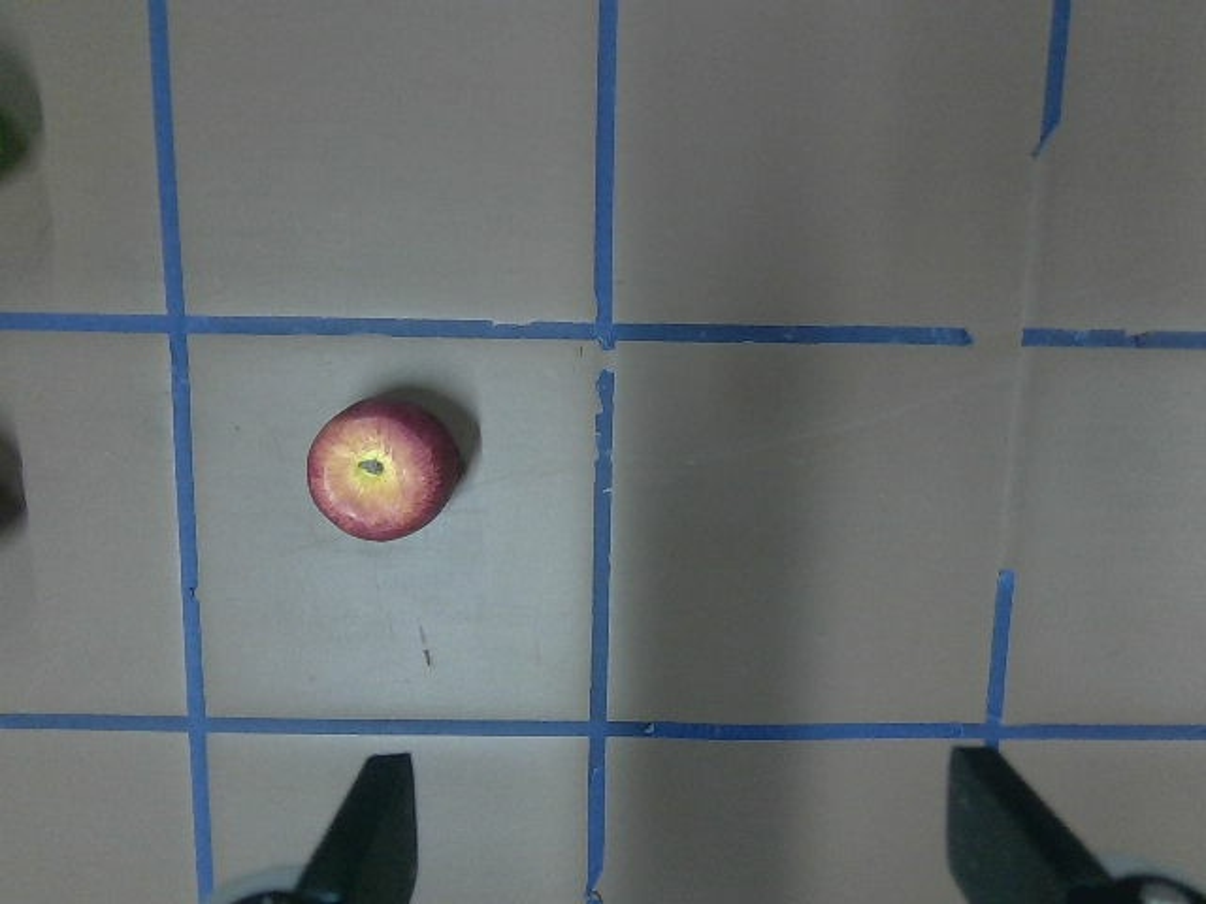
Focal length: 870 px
estimated depth of the apple seen at [383, 466]:
440 millimeters
the apple seen at [383, 466] width, estimated:
75 millimeters
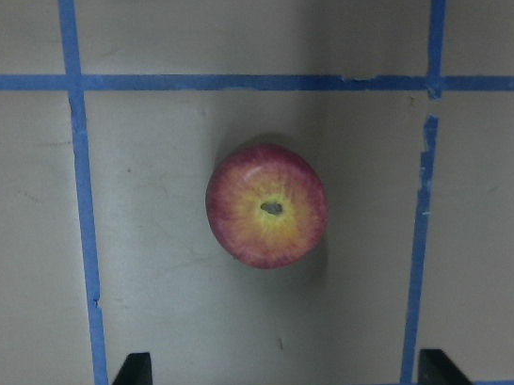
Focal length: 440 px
estimated depth of the apple seen at [265, 195]:
245 millimeters
